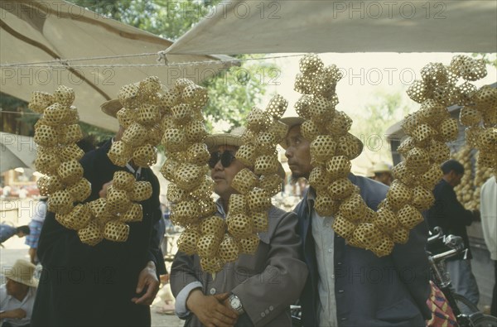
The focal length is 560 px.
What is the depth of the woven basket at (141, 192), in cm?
238.1
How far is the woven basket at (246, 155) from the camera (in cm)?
224.4
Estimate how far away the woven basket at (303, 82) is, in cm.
233.6
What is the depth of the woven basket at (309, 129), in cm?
226.0
